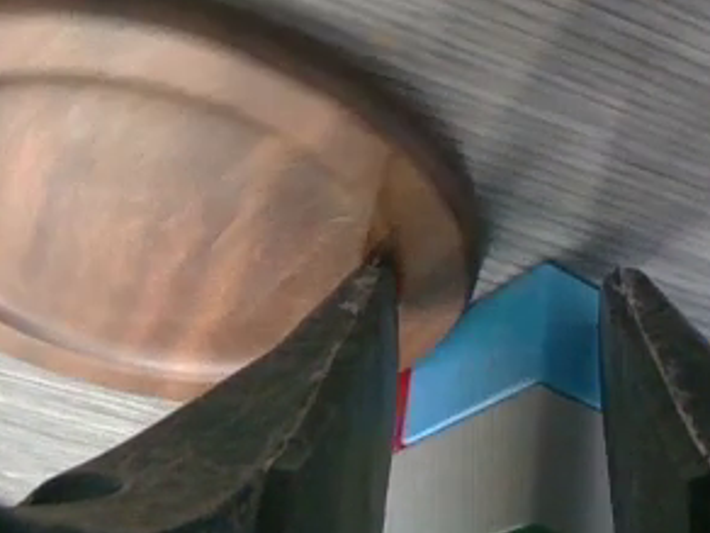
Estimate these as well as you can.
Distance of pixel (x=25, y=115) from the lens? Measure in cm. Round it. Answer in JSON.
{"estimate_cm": 13}

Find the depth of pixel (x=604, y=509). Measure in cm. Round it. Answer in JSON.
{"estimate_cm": 13}

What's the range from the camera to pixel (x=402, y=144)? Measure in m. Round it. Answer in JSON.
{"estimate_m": 0.13}

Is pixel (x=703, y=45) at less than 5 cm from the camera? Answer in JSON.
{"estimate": false}

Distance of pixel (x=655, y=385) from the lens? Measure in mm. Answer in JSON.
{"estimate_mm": 95}

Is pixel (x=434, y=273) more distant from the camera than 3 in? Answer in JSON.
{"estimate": true}

